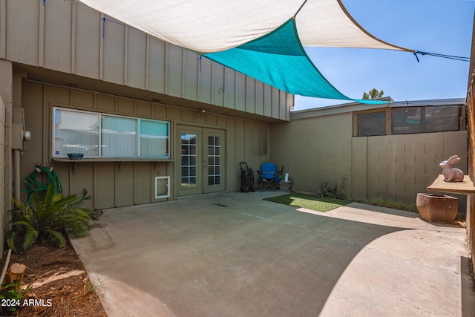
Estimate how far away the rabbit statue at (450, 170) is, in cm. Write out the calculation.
Opposite edges: (454, 155), (454, 182)
Actual size ≈ 29.6 cm
Size in pixels = 182 - 155 = 27 px
Focal length ≈ 220 px
Depth = focal length * actual size / size in pixels = 220 * 29.6 / 27 = 241.2 cm
